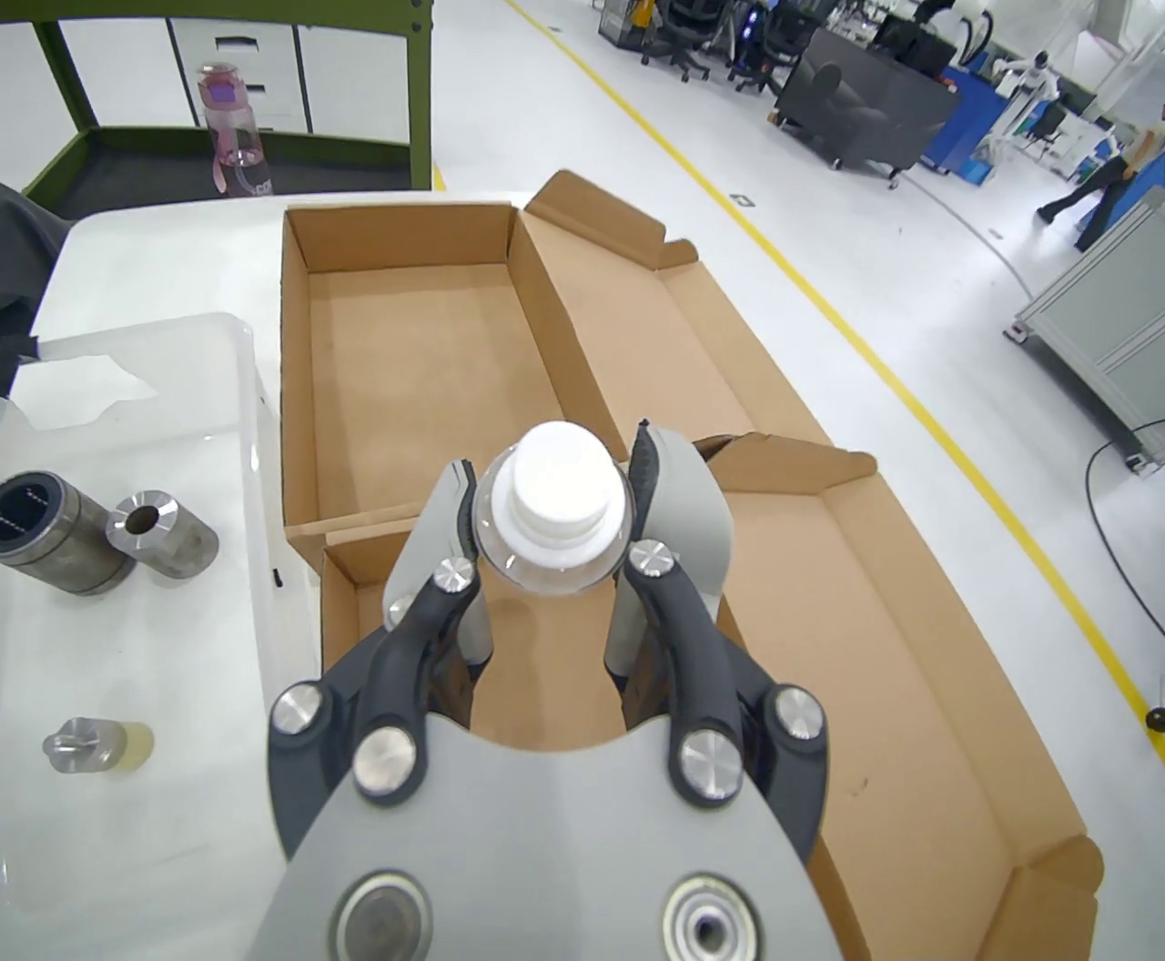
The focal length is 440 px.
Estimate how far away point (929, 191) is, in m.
3.187
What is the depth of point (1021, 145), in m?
4.873
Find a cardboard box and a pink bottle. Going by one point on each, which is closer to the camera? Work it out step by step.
Cardboard box: at (845, 656), depth ~ 29.3 cm
Pink bottle: at (238, 136), depth ~ 67.2 cm
Depths: 29.3 < 67.2
Closer to the camera: cardboard box
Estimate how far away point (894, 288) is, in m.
2.027
